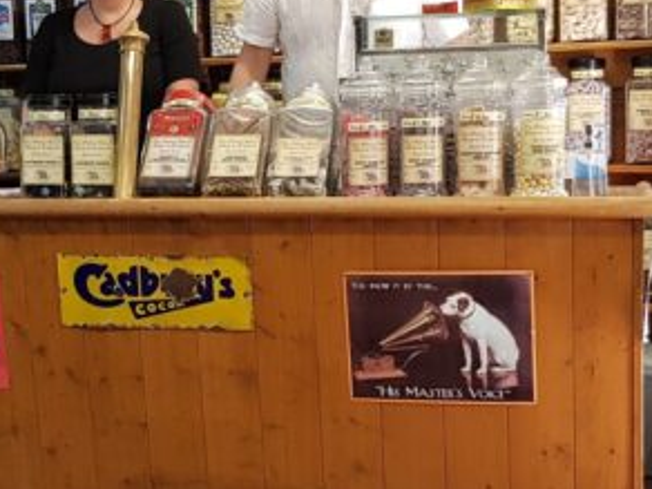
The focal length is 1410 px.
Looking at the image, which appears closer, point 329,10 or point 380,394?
point 380,394

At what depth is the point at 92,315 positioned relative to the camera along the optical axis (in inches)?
135

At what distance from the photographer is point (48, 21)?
14.0 ft

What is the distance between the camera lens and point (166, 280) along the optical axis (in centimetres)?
338

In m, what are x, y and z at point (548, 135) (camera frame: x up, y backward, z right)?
(0.24, -3.16, 0.48)

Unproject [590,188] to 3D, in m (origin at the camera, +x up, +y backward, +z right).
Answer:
(0.13, -3.32, 0.60)

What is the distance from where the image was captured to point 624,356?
3.21 metres

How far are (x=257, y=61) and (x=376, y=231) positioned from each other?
3.64 ft

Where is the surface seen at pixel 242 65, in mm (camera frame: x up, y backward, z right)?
(518, -4094, -244)

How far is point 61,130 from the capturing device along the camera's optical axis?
11.2ft

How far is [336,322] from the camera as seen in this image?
3.31 m

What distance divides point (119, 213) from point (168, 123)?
25cm

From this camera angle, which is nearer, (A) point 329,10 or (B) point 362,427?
(B) point 362,427

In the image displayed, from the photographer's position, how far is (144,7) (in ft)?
13.6

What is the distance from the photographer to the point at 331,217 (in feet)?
10.7

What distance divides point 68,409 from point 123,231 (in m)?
0.49

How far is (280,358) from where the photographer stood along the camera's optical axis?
3.36m

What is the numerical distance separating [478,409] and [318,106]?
2.60 feet

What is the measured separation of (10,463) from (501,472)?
4.05ft

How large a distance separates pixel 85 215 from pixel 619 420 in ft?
4.31
